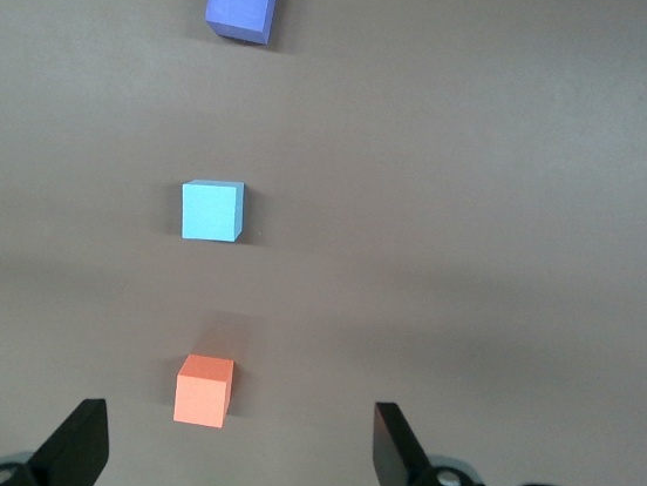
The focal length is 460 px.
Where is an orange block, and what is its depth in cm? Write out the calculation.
Position in the image: (204, 391)
Endpoints: (199, 424), (207, 356)
Span in the image = √((207 − 199)² + (424 − 356)²) = 68 px
Real span ≈ 8.5 cm
Distance = focal length × real span / span in the image = 460 × 8.5 / 68 = 57.5 cm
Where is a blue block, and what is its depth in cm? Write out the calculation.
Position in the image: (211, 211)
Endpoints: (210, 240), (214, 181)
Span in the image = √((214 − 210)² + (240 − 181)²) = 59 px
Real span ≈ 6.4 cm
Distance = focal length × real span / span in the image = 460 × 6.4 / 59 = 49.9 cm
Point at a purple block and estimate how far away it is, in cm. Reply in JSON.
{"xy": [243, 0], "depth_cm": 44.9}
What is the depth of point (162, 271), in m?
0.580
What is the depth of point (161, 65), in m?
0.523
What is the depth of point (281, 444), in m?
0.625
